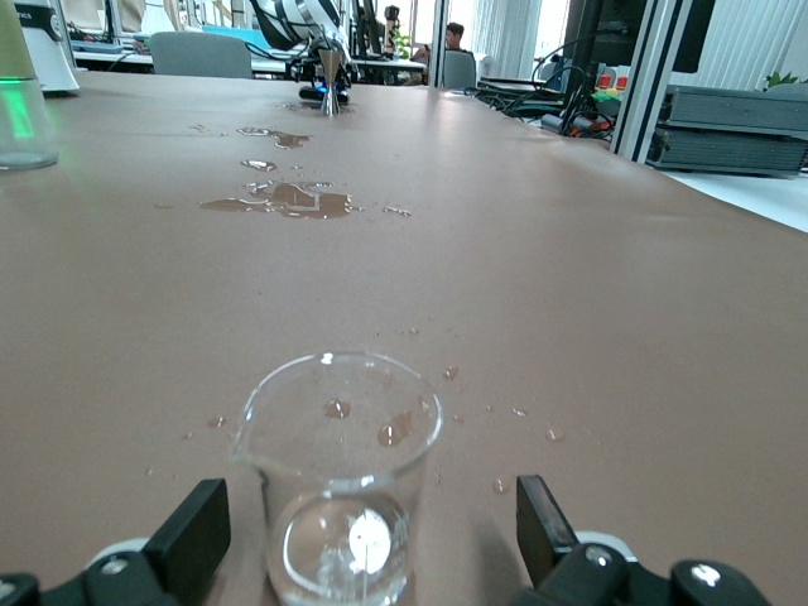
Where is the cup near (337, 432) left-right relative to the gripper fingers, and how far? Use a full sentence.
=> The sideways correction needed to align the end effector with the cup near (337, 432) is 1.7 cm left.
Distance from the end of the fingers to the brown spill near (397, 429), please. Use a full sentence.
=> The distance from the fingertips to the brown spill near (397, 429) is 4.2 cm.
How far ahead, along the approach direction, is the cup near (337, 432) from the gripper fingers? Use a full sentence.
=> The forward distance from the fingertips along the tool axis to the cup near (337, 432) is 3.8 cm.
